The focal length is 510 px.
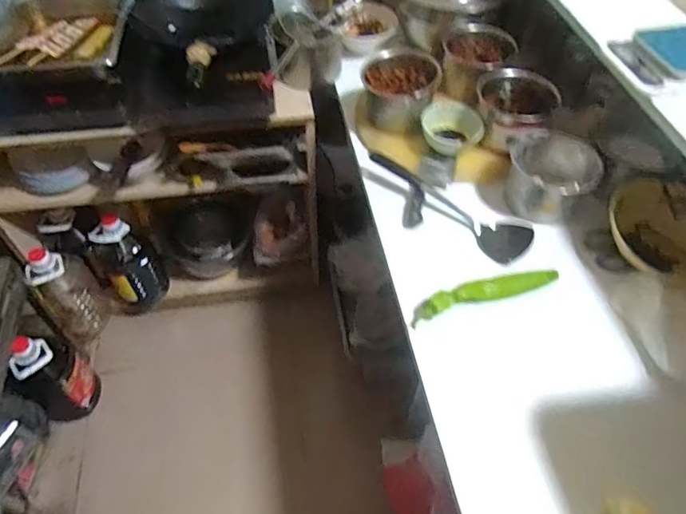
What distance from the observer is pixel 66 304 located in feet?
4.418

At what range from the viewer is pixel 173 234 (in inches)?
57.93

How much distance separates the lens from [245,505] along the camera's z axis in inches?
51.14

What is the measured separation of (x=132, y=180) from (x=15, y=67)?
0.304m

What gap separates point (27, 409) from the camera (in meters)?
1.154

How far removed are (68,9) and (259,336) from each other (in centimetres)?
96.2

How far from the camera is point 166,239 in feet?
4.821

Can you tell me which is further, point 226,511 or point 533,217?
point 226,511

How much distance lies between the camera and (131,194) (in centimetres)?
119.7

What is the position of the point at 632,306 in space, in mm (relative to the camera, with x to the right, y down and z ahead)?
(445, 77, 781)

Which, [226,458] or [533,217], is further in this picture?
[226,458]

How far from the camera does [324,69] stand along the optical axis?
111.9 centimetres

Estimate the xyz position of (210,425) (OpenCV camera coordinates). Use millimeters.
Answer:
(-374, 474, 1431)

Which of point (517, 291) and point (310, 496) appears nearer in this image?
point (517, 291)

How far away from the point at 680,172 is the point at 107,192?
1199 millimetres

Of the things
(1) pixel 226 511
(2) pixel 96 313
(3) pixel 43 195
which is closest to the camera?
(3) pixel 43 195

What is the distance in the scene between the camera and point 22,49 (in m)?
1.000

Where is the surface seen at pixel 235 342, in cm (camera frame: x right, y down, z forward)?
(-32.4, 26.0, 153.8)

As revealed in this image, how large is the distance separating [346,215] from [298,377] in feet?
1.623

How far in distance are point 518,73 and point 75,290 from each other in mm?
1197

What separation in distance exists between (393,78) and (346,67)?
21.5 cm

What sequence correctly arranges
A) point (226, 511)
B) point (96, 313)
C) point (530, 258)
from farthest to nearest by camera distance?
point (96, 313) > point (226, 511) > point (530, 258)

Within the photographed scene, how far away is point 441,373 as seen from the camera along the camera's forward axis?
742mm
